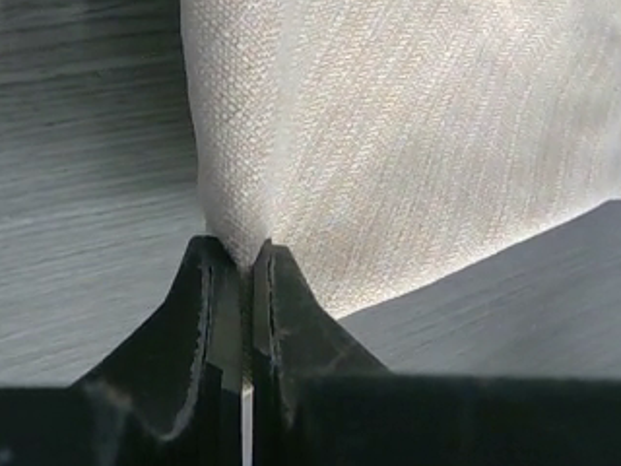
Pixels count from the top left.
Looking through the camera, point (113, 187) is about 0.18 m away.
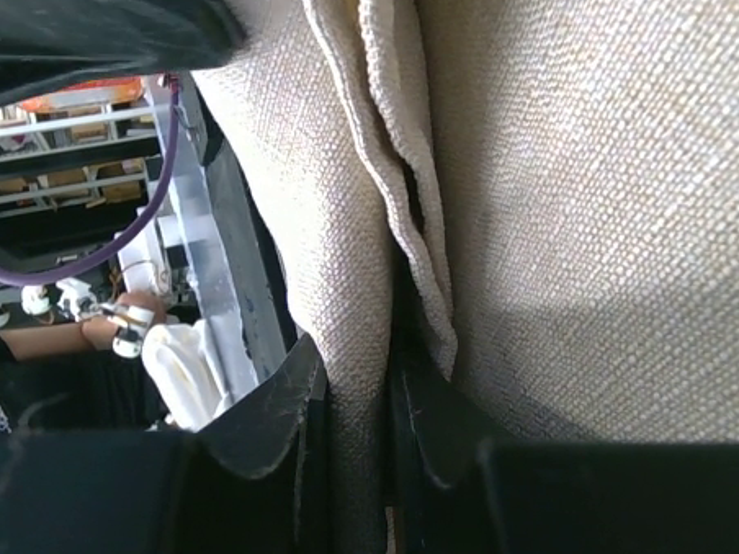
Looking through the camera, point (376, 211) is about 0.10 m away.
